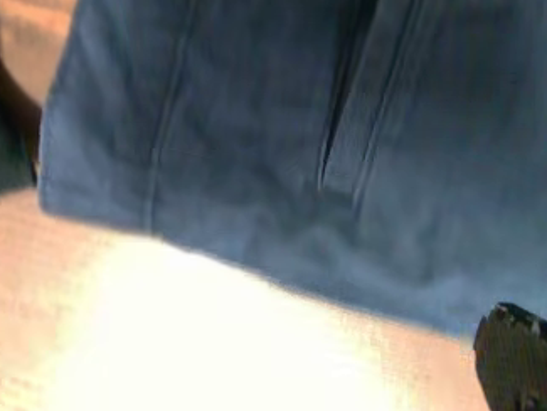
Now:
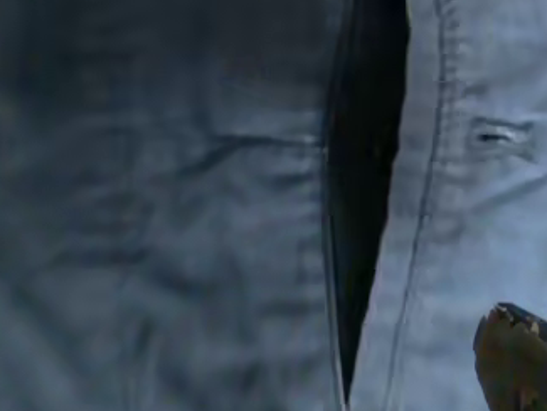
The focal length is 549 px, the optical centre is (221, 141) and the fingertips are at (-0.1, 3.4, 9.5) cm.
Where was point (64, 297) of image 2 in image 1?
[135, 49]
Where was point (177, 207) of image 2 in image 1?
[228, 1]
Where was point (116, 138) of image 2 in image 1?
out of view
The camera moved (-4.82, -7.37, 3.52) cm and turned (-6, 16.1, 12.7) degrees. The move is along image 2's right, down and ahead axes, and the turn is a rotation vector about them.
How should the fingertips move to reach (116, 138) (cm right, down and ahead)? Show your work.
Same point in image 1: out of view, so can't triangulate
Depth by eye ~ 15.9 cm
Right of the camera = (x - centre x) * depth / focal length = (116 - 221) * 15.9 / 549 = -3.0 cm
Down from the camera = (y - centre y) * depth / focal length = (138 - 141) * 15.9 / 549 = -0.1 cm
Offset = (right, down, depth) - fingertips = (-3.0, -0.1, 15.9) - (-0.1, 3.4, 9.5) = (-2.9, -3.5, 6.4) cm
Is that point where the fingertips would close? no
